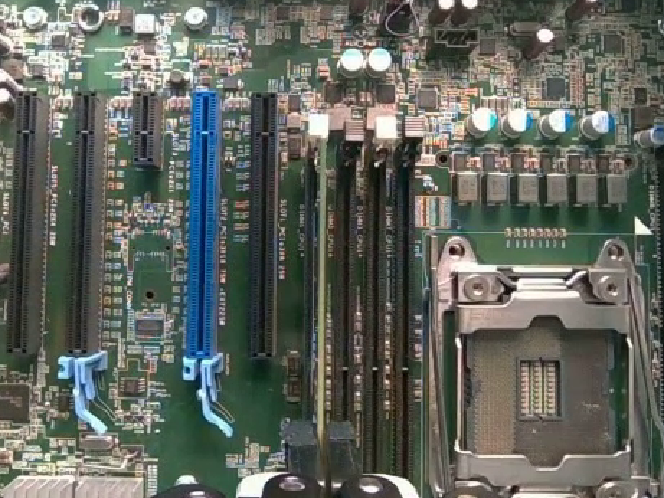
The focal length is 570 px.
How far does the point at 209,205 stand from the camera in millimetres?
190

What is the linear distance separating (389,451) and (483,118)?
0.119m

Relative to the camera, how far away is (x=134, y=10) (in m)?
0.197

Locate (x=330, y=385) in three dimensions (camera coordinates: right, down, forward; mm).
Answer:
(-1, 47, 198)

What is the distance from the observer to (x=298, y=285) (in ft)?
0.657

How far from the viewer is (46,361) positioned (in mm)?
194

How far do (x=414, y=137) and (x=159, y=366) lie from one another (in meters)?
0.117

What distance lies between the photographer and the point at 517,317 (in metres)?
0.197

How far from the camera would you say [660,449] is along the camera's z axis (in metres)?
0.204

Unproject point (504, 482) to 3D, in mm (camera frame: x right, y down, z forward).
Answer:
(58, 79, 198)

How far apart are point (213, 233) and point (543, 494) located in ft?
0.468

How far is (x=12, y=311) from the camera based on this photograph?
18.6 cm

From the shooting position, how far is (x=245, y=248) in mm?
199

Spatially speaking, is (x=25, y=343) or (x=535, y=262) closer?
(x=25, y=343)

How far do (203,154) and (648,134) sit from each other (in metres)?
0.156

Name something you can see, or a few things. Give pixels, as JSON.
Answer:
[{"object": "ram", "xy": [321, 330]}]
